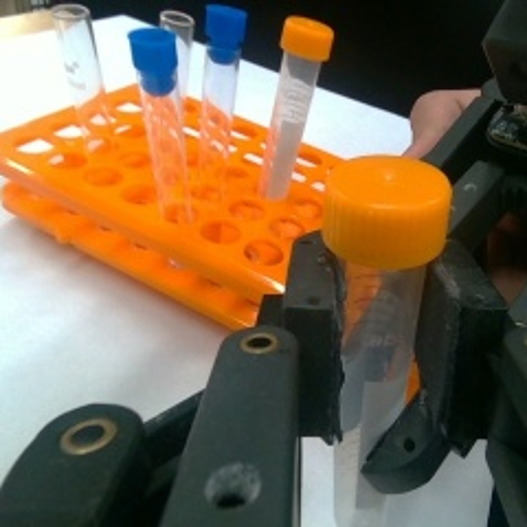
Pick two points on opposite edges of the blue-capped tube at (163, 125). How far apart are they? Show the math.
Actual size ≈ 1.5 cm
Edge pixels: (145, 129), (184, 122)
Apparent size = √((184 − 145)² + (129 − 122)²) = 40 px
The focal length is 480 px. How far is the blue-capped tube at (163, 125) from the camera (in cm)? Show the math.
Distance from the camera = focal length × actual size ÷ apparent size = 480 × 1.5 ÷ 40 = 18.0 cm
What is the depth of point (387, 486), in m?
0.11
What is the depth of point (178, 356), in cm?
22.0
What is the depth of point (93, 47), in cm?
21.2
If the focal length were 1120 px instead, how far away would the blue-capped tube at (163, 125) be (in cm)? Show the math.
Distance from the camera = focal length × actual size ÷ apparent size = 1120 × 1.5 ÷ 40 = 42.0 cm
